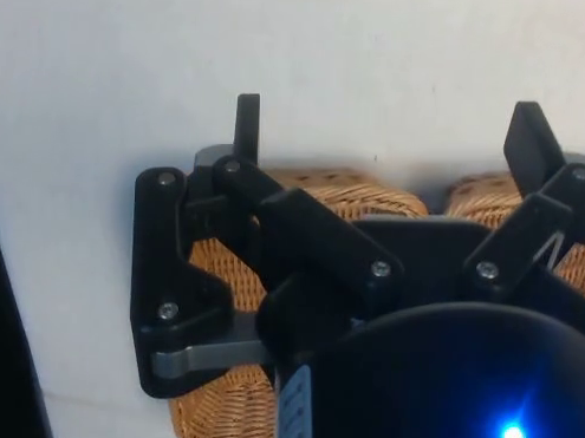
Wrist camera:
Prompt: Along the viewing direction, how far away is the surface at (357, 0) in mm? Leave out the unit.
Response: 461

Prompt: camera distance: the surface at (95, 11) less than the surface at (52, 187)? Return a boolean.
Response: True

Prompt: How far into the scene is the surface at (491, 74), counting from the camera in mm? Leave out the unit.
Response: 501

